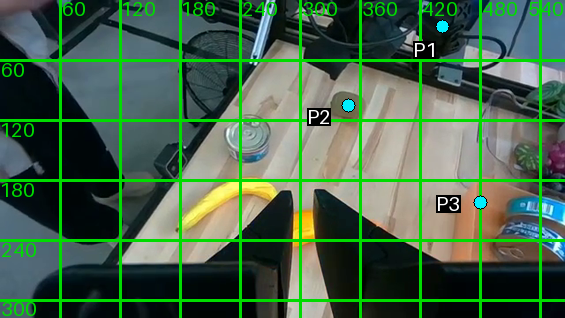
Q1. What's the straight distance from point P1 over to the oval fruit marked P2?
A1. about 8.8 inches

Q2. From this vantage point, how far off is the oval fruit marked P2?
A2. about 23.5 inches

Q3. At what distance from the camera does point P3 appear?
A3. about 19.8 inches

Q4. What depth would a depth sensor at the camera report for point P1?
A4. about 21.0 inches

